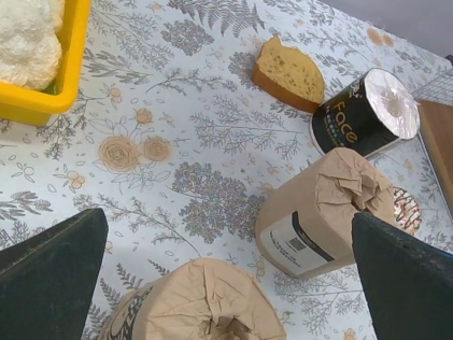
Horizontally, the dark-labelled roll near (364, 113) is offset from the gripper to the right.
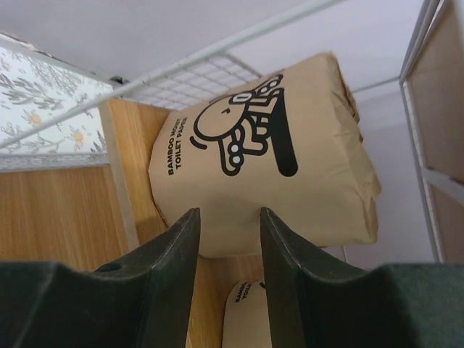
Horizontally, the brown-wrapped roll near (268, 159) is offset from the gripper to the right.
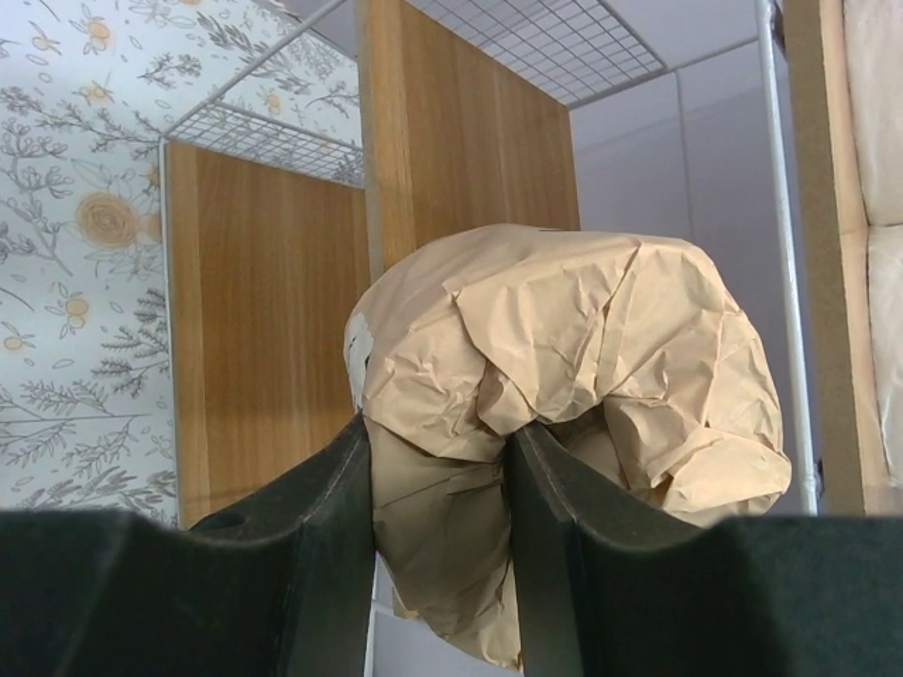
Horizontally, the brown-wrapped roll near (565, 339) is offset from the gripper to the right.
